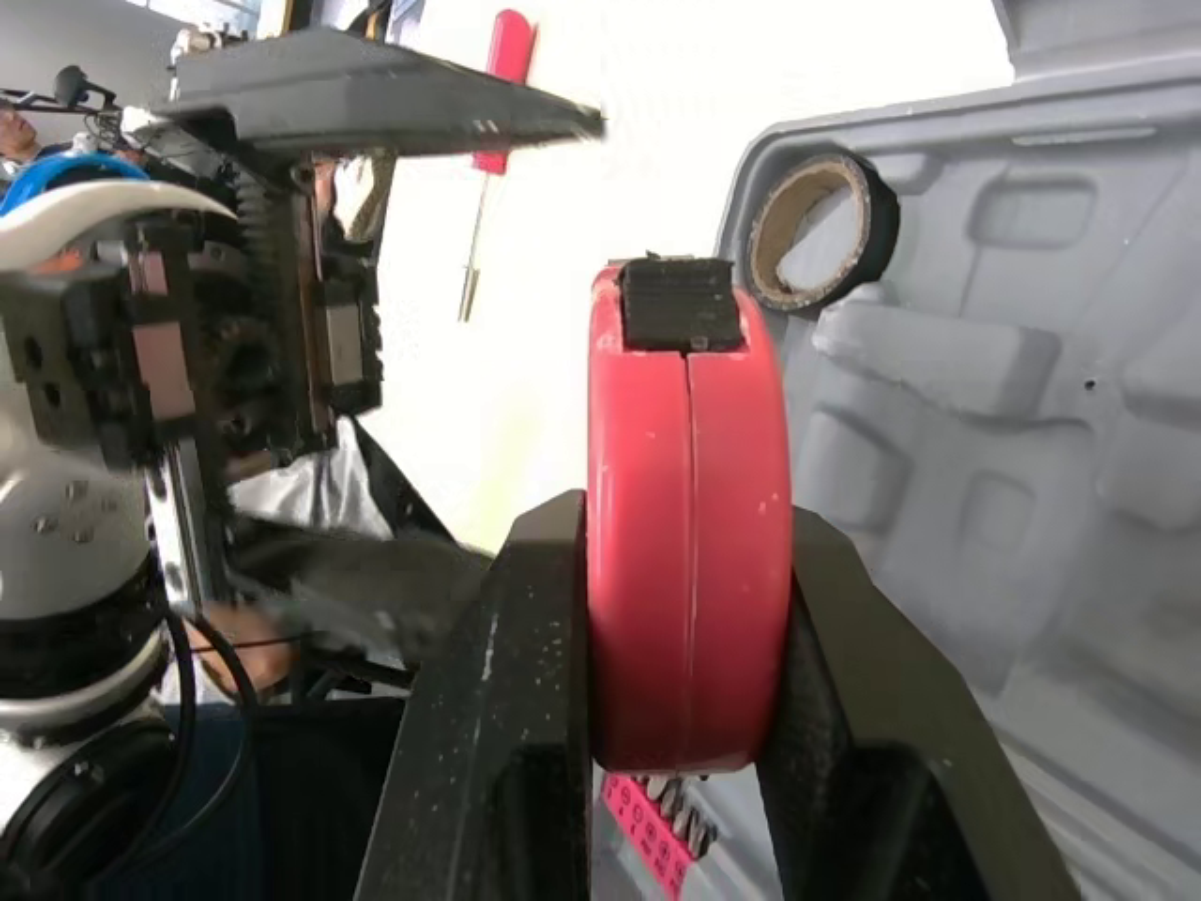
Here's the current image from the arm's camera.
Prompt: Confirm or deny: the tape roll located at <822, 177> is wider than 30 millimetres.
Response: yes

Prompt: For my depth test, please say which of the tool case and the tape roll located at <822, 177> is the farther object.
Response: tape roll

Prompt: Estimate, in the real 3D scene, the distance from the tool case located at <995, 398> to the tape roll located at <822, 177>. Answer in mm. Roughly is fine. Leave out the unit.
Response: 79

